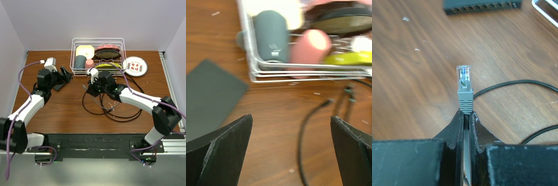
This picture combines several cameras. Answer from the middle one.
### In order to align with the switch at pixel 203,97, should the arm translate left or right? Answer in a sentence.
To line up with the switch at pixel 203,97, the gripper must shift left.

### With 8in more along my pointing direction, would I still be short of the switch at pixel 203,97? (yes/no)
No

